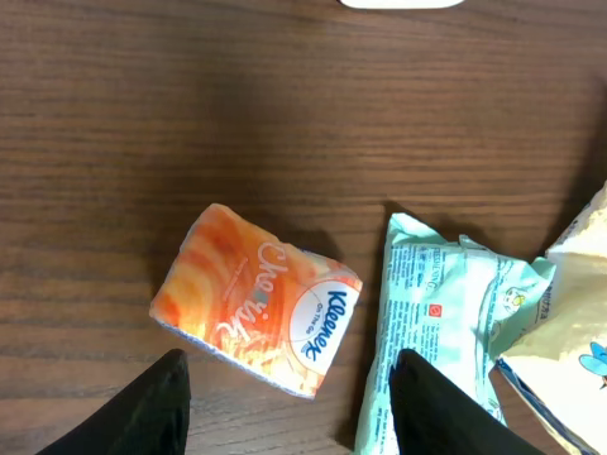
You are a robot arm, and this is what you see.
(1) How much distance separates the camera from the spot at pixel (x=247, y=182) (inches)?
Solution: 8.0 in
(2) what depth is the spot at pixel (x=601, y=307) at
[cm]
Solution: 18.4 cm
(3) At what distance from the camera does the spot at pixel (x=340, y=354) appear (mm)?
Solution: 200 mm
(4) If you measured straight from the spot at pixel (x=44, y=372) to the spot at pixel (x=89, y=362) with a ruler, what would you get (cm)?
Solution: 1.8 cm
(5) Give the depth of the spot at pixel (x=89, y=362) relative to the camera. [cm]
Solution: 17.3 cm
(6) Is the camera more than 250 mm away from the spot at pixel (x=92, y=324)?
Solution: no
